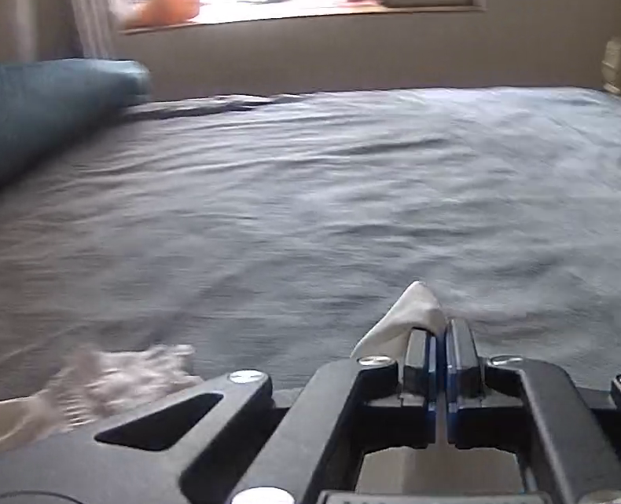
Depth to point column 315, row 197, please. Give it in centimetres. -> 93.9 cm.
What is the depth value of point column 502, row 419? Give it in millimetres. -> 89 mm.
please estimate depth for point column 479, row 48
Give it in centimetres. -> 195.6 cm.
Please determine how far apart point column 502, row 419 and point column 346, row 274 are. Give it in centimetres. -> 64.5 cm.
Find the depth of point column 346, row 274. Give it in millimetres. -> 734 mm.
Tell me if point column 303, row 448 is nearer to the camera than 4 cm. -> No.
